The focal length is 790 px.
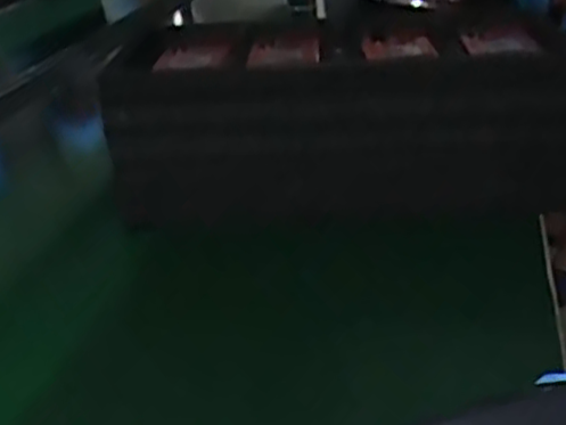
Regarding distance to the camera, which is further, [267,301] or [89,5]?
[89,5]

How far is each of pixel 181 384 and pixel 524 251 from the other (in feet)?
1.35

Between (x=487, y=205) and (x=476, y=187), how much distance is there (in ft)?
0.08

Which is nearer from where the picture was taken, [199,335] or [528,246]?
[528,246]

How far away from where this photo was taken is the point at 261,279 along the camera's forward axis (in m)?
0.80

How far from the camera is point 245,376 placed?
85.3 centimetres

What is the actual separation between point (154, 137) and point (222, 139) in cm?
7.6

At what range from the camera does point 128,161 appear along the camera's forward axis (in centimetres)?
81.8

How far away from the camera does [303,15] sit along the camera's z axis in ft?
4.30

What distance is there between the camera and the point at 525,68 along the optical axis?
2.869 feet

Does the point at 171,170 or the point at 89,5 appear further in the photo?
the point at 89,5

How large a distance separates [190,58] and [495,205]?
381mm

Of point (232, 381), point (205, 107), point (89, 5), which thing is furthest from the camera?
point (89, 5)

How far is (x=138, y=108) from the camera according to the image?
796mm

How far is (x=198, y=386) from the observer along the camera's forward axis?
0.88m

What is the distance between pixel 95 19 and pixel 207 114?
1835 millimetres

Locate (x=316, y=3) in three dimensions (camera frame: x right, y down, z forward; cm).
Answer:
(5.5, -34.6, 132.0)

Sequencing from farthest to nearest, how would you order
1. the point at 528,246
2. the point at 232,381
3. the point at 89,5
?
the point at 89,5, the point at 232,381, the point at 528,246

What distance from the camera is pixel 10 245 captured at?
1.83 m

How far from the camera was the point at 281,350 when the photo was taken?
2.697ft

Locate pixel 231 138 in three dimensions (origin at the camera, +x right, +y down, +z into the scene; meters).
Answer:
(-0.049, -0.071, 0.766)

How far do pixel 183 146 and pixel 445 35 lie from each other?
0.31 meters

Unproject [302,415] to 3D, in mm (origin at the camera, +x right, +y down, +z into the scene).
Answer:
(21, 215, 832)
